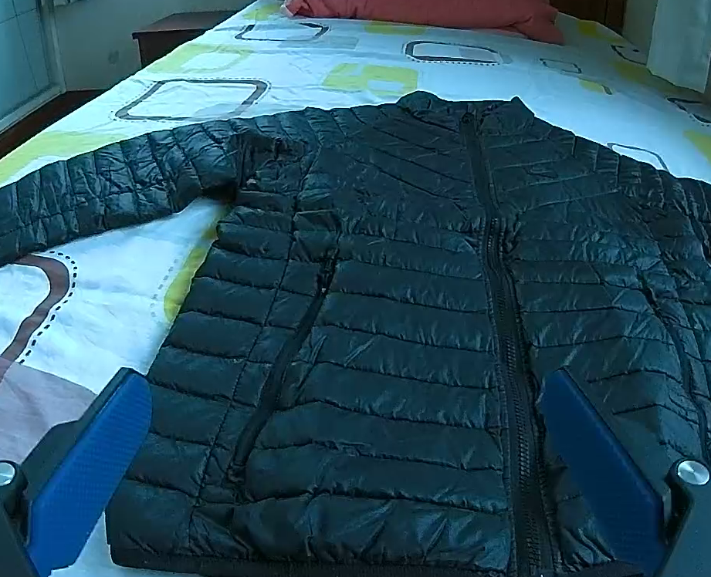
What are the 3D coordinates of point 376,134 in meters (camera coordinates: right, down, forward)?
(0.027, -0.198, 0.591)

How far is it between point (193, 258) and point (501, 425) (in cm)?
29.0

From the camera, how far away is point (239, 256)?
0.392 m

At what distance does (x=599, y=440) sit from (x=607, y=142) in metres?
0.727

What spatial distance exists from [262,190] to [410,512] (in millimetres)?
342

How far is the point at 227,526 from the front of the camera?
0.762ft

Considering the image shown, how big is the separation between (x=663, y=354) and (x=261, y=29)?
47.27 inches

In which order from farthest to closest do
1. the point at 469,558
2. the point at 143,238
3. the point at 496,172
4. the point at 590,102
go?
the point at 590,102
the point at 496,172
the point at 143,238
the point at 469,558

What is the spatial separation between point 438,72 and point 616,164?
0.448m

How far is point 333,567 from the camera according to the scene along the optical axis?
0.213 m

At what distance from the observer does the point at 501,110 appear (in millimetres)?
657

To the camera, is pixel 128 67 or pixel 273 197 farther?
pixel 128 67

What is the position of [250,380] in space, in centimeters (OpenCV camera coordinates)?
(-7.0, 6.2, 31.0)

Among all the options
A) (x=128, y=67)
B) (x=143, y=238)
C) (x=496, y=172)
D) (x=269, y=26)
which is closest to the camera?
(x=143, y=238)

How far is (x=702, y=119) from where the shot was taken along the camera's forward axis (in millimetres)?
821

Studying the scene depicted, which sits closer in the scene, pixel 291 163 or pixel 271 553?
pixel 271 553

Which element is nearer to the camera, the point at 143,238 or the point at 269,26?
the point at 143,238

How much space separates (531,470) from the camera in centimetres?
26.1

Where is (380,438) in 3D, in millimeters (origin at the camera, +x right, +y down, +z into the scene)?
(16, 92, 282)

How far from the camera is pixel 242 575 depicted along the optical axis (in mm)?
210

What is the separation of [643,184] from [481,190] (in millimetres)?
236

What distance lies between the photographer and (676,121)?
795 millimetres

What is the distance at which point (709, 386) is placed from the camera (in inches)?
12.03
